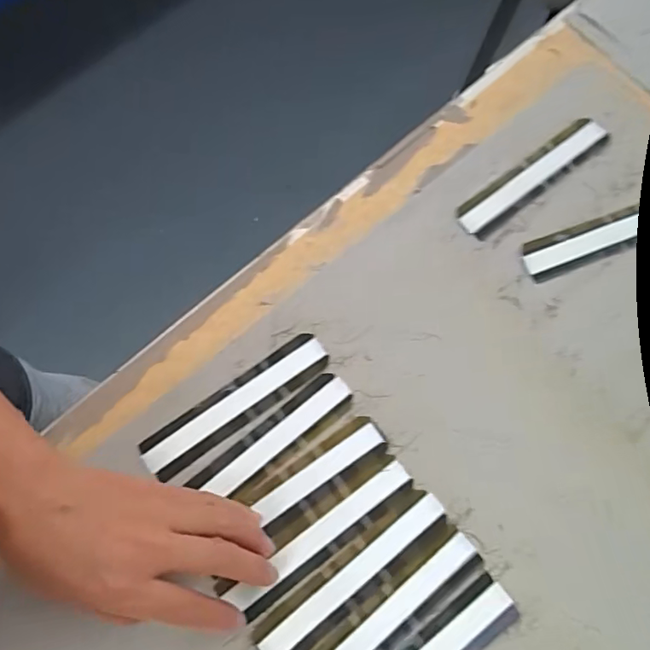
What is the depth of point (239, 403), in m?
0.372
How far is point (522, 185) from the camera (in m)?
0.418
